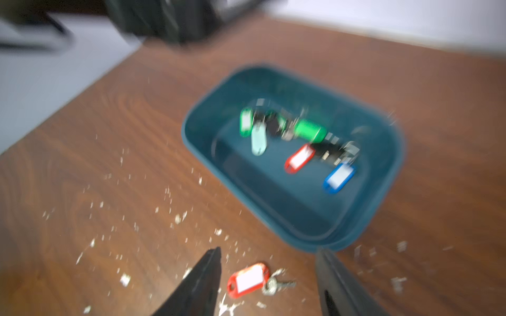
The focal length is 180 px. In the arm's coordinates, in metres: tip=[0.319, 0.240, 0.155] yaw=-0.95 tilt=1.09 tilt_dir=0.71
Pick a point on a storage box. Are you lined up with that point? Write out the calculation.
Storage box: at (287, 216)
Where the gripper would land if lowered straight down: (279, 277)
Gap right in the image ≈ 0.014 m
Gap up in the image ≈ 0.061 m
Image right, in the arm's axes = (cos(yaw), sin(yaw)) = (cos(-0.95), sin(-0.95)) = (0.582, -0.813)
Image up, in the arm's axes = (-sin(yaw), cos(yaw)) = (0.813, 0.582)
Move = gap right · image right + gap up · image up = 0.014 · (0.582, -0.813) + 0.061 · (0.813, 0.582) = (0.058, 0.024) m
New position = tip + move = (0.319, 0.240) + (0.058, 0.024) = (0.377, 0.264) m
Length of the move = √(0.058² + 0.024²) = 0.063 m
Lined up (within 0.02 m)? 0.063 ≥ 0.02, so no
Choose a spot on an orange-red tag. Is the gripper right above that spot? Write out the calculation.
Orange-red tag: at (248, 279)
Where the gripper would land if lowered straight down: (279, 277)
Gap right in the image ≈ -0.034 m
Gap up in the image ≈ -0.001 m
Image right, in the arm's axes = (cos(yaw), sin(yaw)) = (cos(-0.95), sin(-0.95)) = (0.582, -0.813)
Image up, in the arm's axes = (-sin(yaw), cos(yaw)) = (0.813, 0.582)
Move = gap right · image right + gap up · image up = -0.034 · (0.582, -0.813) + (-0.001) · (0.813, 0.582) = (-0.021, 0.027) m
New position = tip + move = (0.319, 0.240) + (-0.021, 0.027) = (0.298, 0.267) m
Length of the move = √((-0.021)² + 0.027²) = 0.034 m
Lined up (within 0.02 m)? 0.034 ≥ 0.02, so no
